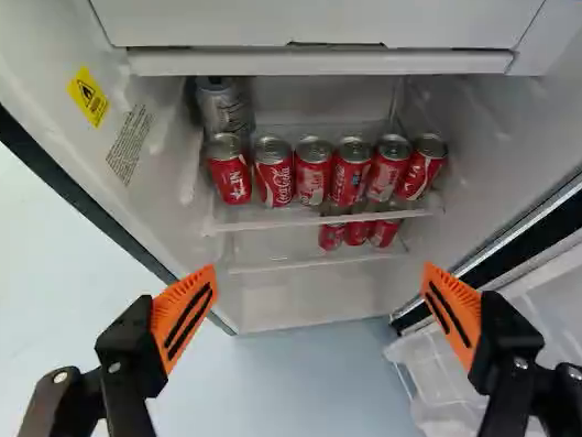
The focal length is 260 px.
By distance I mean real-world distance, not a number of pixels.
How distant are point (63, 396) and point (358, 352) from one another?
2.204 ft

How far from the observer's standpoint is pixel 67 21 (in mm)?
167

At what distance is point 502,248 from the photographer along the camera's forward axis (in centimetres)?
32.0

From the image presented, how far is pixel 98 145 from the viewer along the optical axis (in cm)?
20.1

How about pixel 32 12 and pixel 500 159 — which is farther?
pixel 500 159

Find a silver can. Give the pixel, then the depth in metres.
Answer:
(224, 109), 0.365 metres

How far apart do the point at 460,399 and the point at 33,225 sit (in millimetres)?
1201

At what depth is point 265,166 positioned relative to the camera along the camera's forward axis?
1.154 feet

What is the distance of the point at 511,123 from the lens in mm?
272

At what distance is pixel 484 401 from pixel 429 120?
17.26 inches

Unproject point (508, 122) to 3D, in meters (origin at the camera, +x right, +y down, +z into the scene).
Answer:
(0.254, -0.112, 0.275)

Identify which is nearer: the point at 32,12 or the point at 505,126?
the point at 32,12

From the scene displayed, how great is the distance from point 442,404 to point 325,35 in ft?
1.895

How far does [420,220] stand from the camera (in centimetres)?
49.0

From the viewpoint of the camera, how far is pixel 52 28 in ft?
0.516

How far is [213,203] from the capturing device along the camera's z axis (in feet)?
1.428

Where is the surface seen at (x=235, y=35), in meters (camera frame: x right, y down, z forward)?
(-0.040, -0.134, 0.195)

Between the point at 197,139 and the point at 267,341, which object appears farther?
the point at 267,341
